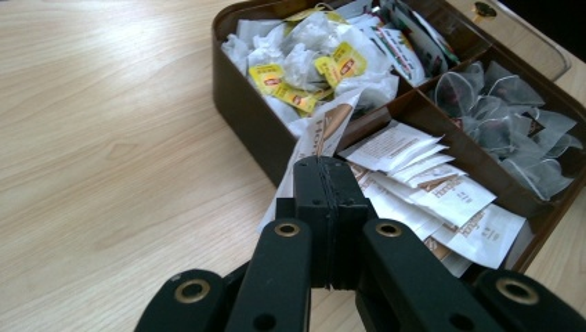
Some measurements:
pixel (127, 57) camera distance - 25.6 cm.
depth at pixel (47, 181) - 19.0 cm.
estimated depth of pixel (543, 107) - 27.1 cm.
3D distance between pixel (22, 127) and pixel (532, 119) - 38.2 cm.
